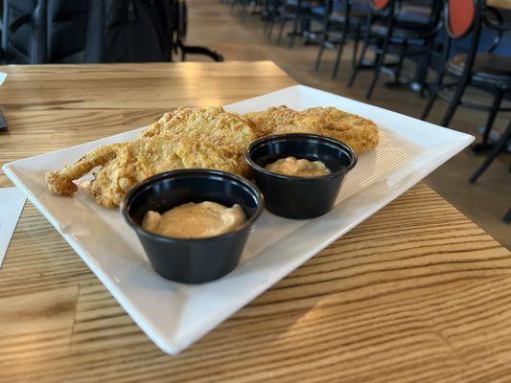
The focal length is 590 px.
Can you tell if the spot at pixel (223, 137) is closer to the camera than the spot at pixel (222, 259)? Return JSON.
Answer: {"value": false}
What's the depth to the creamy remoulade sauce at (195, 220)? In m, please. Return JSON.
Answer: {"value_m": 0.279}
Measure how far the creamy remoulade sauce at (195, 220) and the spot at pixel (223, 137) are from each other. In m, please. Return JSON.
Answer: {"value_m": 0.100}
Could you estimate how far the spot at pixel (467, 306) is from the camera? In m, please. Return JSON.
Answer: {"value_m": 0.275}
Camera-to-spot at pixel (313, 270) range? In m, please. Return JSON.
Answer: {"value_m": 0.294}
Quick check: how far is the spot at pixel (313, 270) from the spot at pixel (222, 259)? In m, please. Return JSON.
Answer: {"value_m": 0.054}
